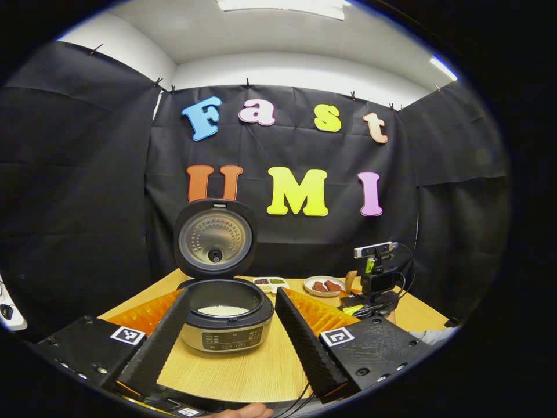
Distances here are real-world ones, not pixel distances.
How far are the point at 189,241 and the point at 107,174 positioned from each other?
0.651 meters

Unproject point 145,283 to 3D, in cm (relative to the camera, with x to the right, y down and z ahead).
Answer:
(-71.8, 48.5, 76.3)

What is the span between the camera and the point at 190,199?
2.909 ft

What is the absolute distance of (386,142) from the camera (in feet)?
3.245

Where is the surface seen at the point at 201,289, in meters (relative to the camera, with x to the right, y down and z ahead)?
(-0.188, 0.241, 0.406)

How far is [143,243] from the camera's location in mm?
782

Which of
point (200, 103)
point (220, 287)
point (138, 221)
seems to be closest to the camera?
point (220, 287)

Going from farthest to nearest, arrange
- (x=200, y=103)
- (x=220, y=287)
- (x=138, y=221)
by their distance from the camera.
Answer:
(x=200, y=103) → (x=138, y=221) → (x=220, y=287)

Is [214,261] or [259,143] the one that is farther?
[259,143]

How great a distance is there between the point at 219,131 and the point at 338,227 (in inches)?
35.34

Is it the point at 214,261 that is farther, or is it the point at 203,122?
the point at 203,122

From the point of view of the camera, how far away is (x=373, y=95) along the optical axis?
102.7 cm

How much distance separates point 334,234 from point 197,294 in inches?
30.39

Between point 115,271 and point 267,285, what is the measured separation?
753mm

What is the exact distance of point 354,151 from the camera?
99.5 cm

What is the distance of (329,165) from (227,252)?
0.799 m

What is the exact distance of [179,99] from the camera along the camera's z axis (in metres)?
0.904

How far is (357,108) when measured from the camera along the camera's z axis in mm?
1016

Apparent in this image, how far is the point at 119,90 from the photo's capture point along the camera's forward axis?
0.500 metres

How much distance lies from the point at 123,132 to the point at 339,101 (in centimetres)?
133.6

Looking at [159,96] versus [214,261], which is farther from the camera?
[159,96]

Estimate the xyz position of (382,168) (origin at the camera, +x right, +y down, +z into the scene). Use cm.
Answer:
(64.8, -27.5, 98.4)

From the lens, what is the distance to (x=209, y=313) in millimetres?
381
